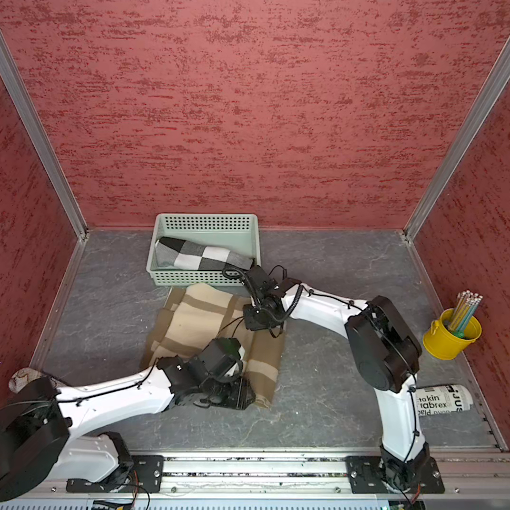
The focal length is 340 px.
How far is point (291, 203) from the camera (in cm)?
117.9
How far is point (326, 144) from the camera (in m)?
1.004
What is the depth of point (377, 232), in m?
1.235
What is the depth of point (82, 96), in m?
0.900
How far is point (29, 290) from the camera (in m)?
0.955
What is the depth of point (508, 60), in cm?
81.2
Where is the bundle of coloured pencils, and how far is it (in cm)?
(468, 301), 84.1 cm
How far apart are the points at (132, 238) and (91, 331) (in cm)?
37.0
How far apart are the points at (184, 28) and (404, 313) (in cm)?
95.7
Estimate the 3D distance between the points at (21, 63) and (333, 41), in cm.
74.9
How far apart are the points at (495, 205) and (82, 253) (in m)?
1.242
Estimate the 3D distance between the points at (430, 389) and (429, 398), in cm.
2.5
